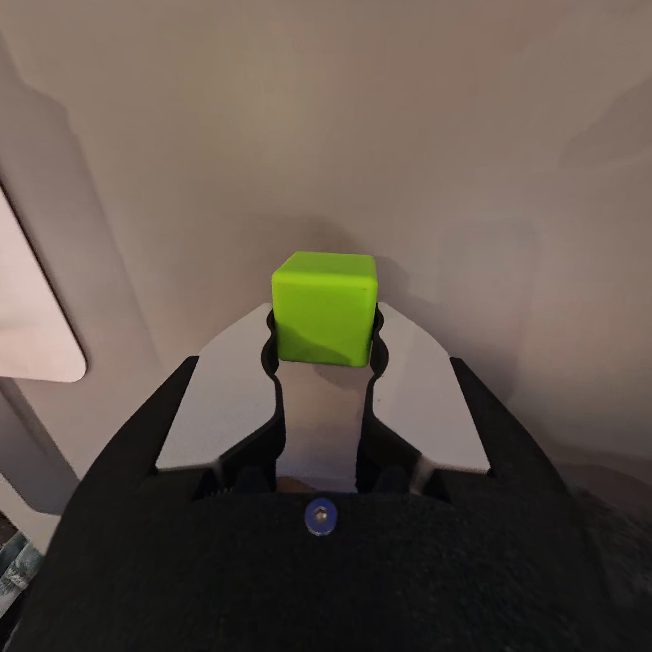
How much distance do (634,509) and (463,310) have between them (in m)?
0.233

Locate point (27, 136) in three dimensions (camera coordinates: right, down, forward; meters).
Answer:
(-0.170, -0.108, 0.156)

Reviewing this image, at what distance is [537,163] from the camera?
12.9 centimetres

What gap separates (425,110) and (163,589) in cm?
17.7

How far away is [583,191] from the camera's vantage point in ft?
0.430

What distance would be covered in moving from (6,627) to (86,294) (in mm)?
1247

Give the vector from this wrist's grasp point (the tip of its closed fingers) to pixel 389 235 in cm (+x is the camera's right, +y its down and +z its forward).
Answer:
(3.7, -4.1, 1.0)

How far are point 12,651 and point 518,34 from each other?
217mm

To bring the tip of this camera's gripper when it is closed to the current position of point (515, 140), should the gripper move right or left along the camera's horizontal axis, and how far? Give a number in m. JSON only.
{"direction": "right", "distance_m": 0.089}

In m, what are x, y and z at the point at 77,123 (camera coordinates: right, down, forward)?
(-0.135, -0.111, 0.149)

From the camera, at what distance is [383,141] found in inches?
5.26

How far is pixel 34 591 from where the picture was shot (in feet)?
0.143

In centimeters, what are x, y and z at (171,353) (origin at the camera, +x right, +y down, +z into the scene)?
(-12.1, 2.1, 21.4)

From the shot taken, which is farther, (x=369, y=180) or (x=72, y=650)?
(x=369, y=180)

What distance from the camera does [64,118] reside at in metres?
0.149

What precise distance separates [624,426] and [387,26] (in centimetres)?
27.2

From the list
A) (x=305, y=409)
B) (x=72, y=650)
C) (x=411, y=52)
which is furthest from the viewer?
(x=305, y=409)

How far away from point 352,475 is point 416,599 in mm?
232

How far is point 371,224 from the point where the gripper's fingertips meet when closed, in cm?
5.4

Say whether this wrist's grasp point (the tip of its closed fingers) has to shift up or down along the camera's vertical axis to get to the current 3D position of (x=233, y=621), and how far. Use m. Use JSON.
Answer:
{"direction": "down", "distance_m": 0.051}

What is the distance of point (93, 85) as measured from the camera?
14.0 cm

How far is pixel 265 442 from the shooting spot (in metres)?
0.070

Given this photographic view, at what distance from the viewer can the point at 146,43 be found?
0.129 metres

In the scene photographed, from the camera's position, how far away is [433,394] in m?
0.078

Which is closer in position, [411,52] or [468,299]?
[411,52]

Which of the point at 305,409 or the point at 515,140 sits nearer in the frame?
the point at 515,140

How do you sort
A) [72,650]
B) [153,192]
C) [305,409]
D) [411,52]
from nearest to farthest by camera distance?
[72,650]
[411,52]
[153,192]
[305,409]
